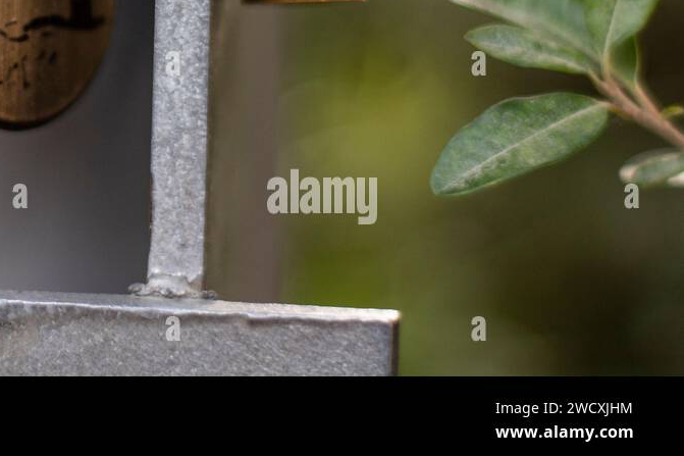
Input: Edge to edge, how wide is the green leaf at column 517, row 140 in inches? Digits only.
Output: 0.5
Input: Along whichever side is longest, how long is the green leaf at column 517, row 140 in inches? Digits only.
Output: 1.1
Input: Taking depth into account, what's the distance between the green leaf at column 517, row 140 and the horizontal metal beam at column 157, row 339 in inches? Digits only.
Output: 2.6
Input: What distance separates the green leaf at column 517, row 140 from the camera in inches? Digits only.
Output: 13.4
